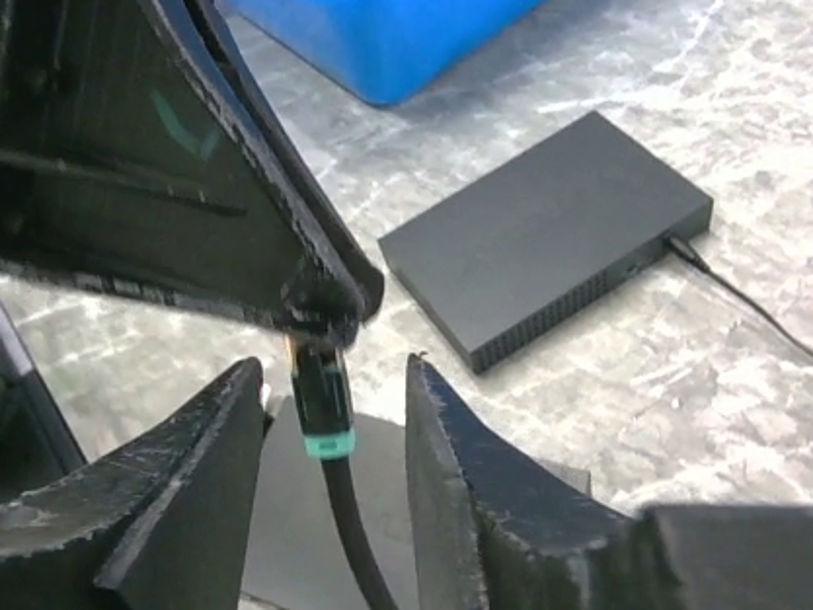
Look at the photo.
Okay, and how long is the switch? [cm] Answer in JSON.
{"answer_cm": 15.9}

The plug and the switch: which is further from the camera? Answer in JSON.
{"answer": "switch"}

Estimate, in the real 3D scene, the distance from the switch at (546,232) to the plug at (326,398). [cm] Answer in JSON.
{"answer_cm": 27.5}

